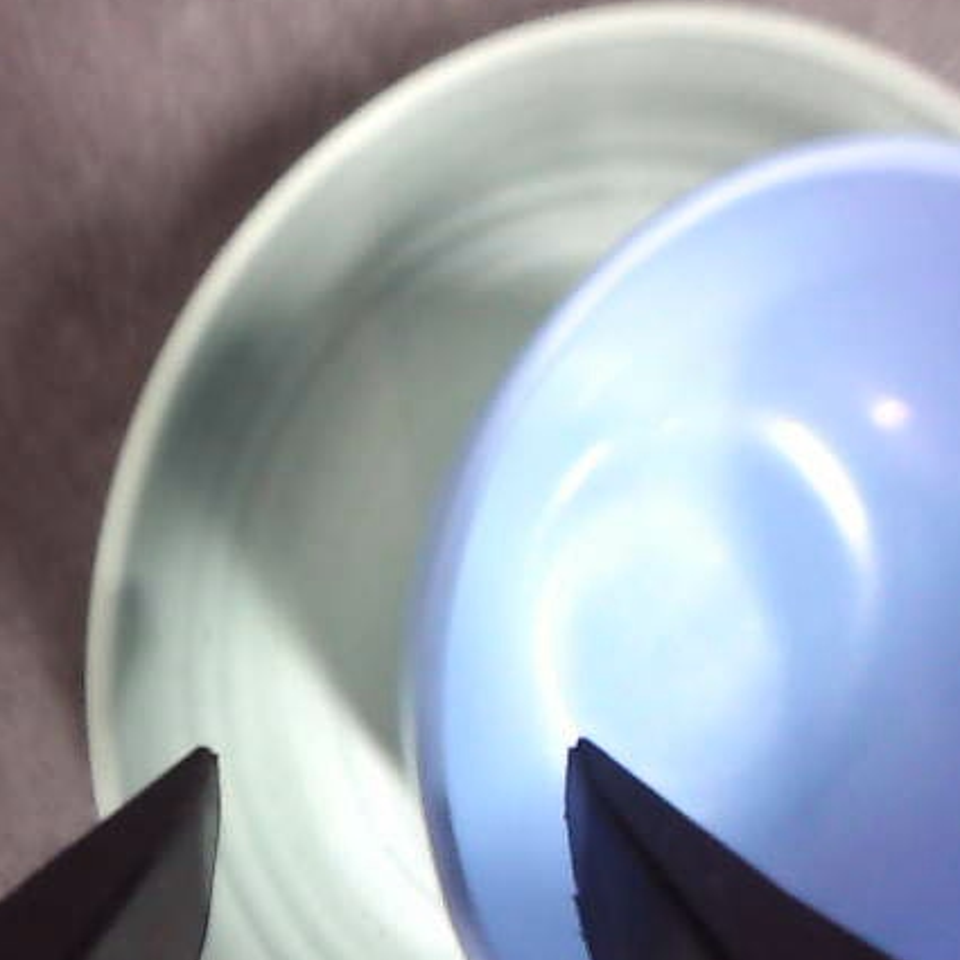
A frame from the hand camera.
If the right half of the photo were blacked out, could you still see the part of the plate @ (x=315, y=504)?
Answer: yes
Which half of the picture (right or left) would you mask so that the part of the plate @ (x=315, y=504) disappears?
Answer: left
